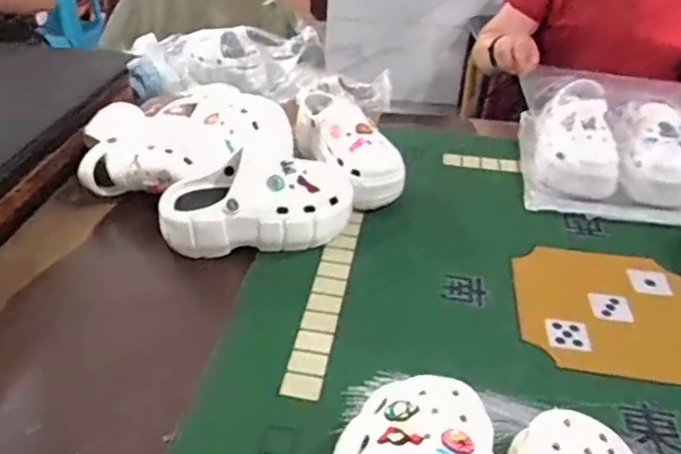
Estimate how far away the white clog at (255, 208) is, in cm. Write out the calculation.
Edge pixels: (157, 208), (353, 192)
Actual size: about 25.9 cm
Size in the image = sqrt((353 - 157)^2 + (208 - 192)^2) = 197 px
Focal length: about 600 px
Depth = focal length * actual size / size in the image = 600 * 25.9 / 197 = 78.9 cm
